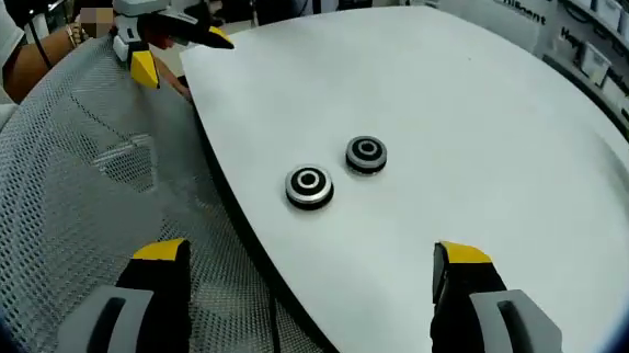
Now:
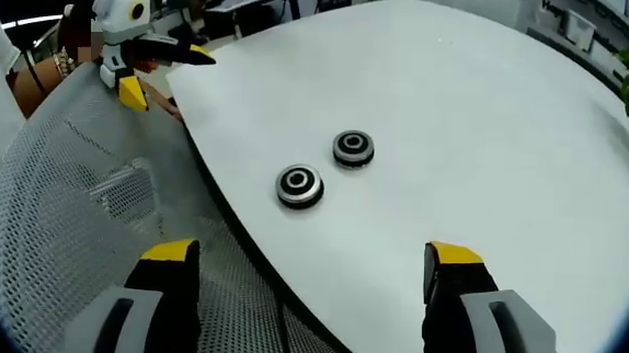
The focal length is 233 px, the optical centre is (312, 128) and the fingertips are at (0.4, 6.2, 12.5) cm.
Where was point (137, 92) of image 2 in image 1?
[150, 68]
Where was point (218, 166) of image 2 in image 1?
[226, 155]
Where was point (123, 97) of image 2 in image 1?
[134, 71]
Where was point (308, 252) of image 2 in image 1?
[313, 254]
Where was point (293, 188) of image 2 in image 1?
[303, 188]
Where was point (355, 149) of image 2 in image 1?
[369, 156]
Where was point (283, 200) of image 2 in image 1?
[291, 199]
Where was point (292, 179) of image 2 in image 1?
[303, 178]
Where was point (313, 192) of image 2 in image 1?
[323, 194]
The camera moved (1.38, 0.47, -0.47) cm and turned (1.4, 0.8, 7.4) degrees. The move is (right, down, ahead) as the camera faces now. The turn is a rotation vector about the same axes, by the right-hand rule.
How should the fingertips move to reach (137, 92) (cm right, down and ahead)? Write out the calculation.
Match in image 1: (150, 68)
Lens distortion: too large to triangulate
Depth by eye: about 18.1 cm
Right of the camera: about -17.4 cm
Down from the camera: about -3.5 cm
From the fingertips = (right, down, depth) - fingertips = (-17.4, -3.5, 18.1) - (0.4, 6.2, 12.5) = (-17.8, -9.7, 5.6) cm
Would closing now pinch that exact spot? no
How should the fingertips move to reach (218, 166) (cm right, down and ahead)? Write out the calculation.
Match in image 1: (226, 155)
Lens distortion: small
With the camera's turn undone = (226, 155) rotated by (-1.4, -0.8, -7.4) degrees = (227, 172)
Disparity in x = 227 - 218 = 9 px, too small to triangulate
Depth by eye: about 25.3 cm
Right of the camera: about -10.9 cm
Down from the camera: about 4.4 cm
From the fingertips = (right, down, depth) - fingertips = (-10.9, 4.4, 25.3) - (0.4, 6.2, 12.5) = (-11.3, -1.8, 12.8) cm
Would closing now pinch that exact spot? no
